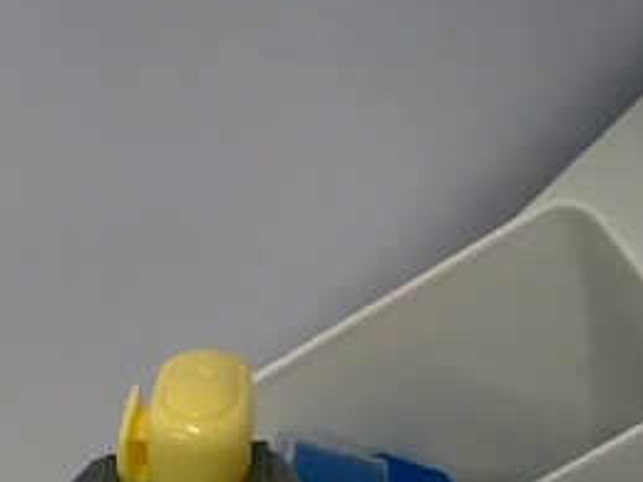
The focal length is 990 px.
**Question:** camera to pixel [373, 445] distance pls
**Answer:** Somewhere near 231 mm.

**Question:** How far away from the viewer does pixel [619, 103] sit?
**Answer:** The camera is 498 mm from pixel [619, 103].

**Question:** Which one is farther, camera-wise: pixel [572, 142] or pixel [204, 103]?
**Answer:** Pixel [572, 142] is farther.

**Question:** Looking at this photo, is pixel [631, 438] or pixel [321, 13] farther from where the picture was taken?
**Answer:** It's pixel [321, 13].

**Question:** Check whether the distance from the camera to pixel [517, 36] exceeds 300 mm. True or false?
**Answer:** True.

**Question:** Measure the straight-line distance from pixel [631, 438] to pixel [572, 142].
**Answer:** They're about 322 mm apart.

